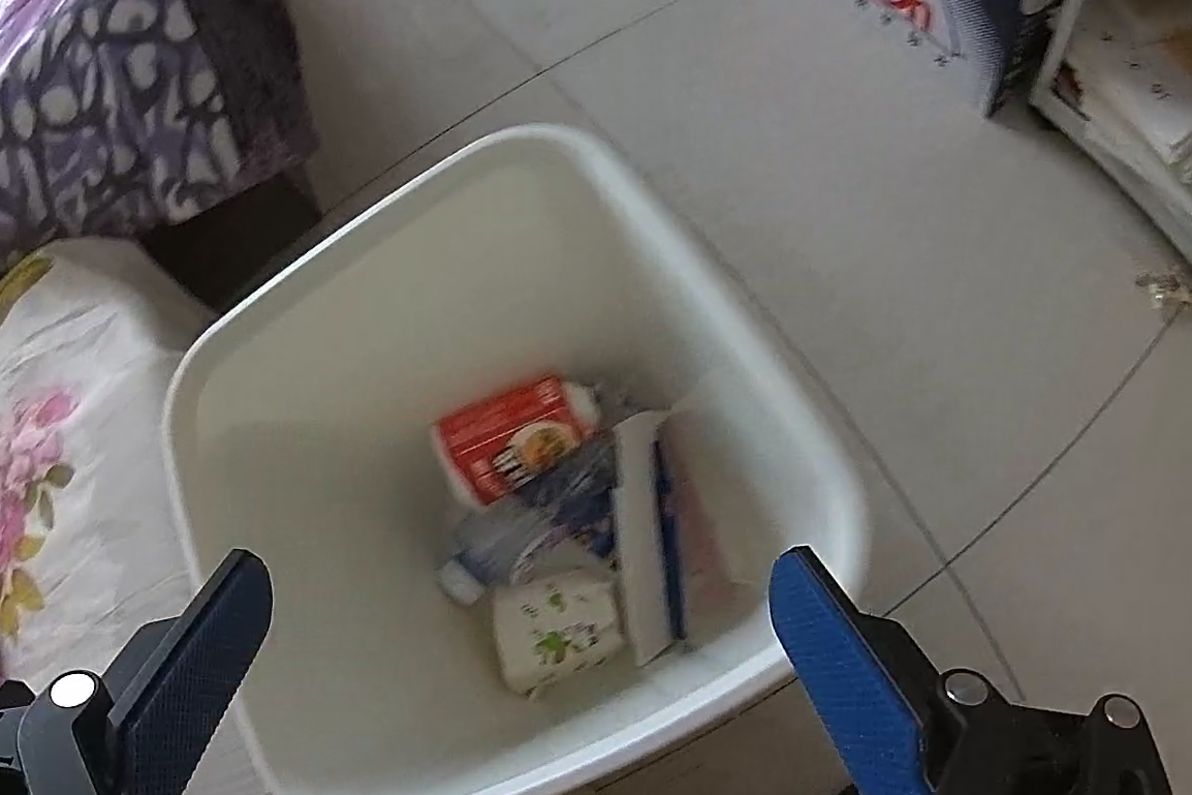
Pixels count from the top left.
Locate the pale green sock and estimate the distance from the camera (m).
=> Can't see any pale green sock.
For this image, determine the depth of the bin at pixel (359, 350). [m] Digits only.
=> 0.304
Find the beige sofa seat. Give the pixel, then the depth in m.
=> Not in view.
Give the pixel coordinates of a red-and-white packet.
=> (514, 433)
